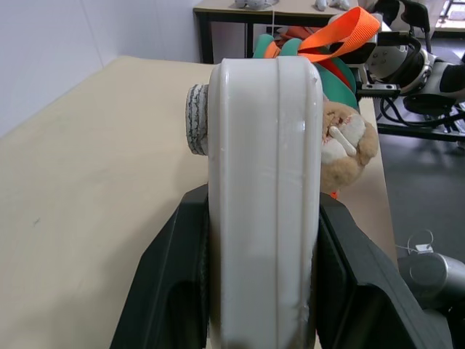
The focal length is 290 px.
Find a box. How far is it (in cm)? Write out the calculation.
Position in the image: (266, 182)
Opposite edges: (208, 202), (319, 202)
Size in pixels = 319 - 208 = 111 px
Physical size ≈ 2.6 cm
Depth = focal length * physical size / size in pixels = 290 * 2.6 / 111 = 6.8 cm
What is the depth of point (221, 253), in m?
0.066
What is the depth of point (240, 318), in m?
0.066
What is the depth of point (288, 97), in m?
0.067
